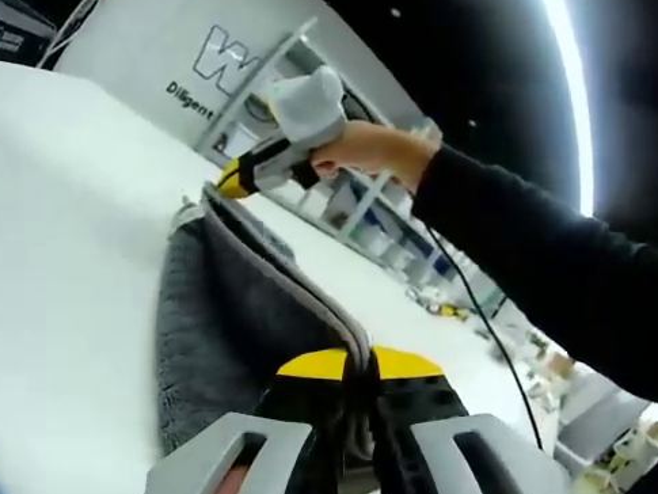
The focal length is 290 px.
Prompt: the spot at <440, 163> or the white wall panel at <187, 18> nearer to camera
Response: The spot at <440, 163>

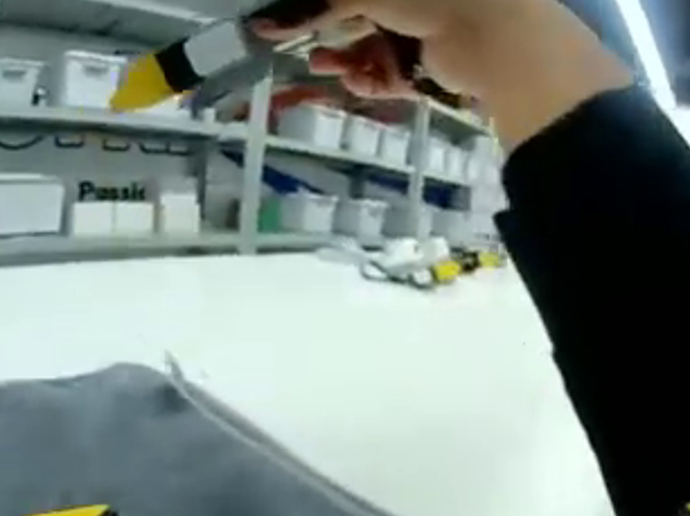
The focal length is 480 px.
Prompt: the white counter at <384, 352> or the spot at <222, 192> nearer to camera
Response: The white counter at <384, 352>

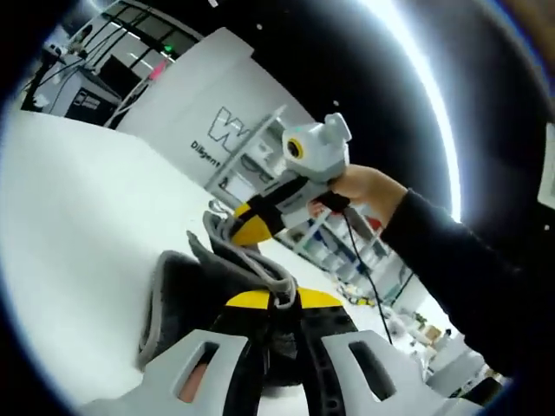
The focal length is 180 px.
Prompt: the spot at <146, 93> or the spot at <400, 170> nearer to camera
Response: The spot at <146, 93>

